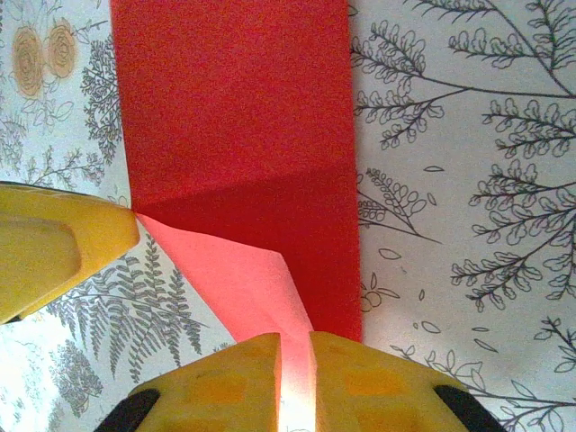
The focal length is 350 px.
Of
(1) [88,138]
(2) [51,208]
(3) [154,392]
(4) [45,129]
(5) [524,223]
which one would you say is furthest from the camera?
(4) [45,129]

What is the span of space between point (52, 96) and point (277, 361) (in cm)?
20.2

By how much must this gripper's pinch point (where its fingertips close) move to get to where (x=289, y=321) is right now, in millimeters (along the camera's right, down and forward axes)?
(-2, 2, 30)

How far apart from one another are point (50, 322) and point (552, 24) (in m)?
0.305

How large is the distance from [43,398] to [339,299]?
29.0 cm

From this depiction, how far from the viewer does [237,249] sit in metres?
0.132

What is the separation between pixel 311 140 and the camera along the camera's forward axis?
10.9cm

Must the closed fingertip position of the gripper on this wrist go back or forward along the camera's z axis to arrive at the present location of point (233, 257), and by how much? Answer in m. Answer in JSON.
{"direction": "forward", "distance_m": 0.041}

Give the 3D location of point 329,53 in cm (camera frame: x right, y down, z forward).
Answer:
(1.1, -4.7, 10.2)

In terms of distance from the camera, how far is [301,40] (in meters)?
0.106

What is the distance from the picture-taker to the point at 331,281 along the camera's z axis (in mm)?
113

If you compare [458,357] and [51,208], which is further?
[51,208]

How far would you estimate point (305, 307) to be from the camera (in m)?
0.119

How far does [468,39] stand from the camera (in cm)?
8.5

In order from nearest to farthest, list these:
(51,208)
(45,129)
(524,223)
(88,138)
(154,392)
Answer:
(154,392), (524,223), (51,208), (88,138), (45,129)

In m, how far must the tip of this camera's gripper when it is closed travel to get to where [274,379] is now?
0.025

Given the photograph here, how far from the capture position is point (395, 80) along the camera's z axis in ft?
0.314

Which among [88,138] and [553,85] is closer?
[553,85]

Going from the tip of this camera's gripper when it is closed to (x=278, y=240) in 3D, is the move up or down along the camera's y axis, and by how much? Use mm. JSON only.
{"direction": "up", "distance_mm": 27}

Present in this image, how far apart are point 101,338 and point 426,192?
0.204 m

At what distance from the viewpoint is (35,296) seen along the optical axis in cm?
8.7

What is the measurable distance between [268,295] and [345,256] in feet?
0.112

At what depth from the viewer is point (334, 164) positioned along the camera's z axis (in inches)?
4.20

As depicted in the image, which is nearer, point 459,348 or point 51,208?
point 459,348

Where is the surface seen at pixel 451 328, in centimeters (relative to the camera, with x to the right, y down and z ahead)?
(4.5, 3.1, 9.7)

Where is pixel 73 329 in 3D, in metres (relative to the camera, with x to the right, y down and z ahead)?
(-0.142, 0.074, 0.227)

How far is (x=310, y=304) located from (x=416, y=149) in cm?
5.9
